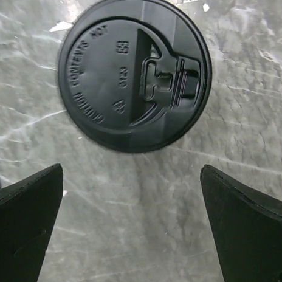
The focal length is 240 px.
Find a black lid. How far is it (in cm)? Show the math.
Position in the image: (134, 71)
Endpoints: (57, 74), (211, 74)
Apparent span = 211 - 57 = 154 px
Real span ≈ 8.4 cm
Depth = focal length × real span / apparent span = 240 × 8.4 / 154 = 13.1 cm
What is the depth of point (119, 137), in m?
0.14
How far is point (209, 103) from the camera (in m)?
0.24
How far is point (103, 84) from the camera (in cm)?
13.0
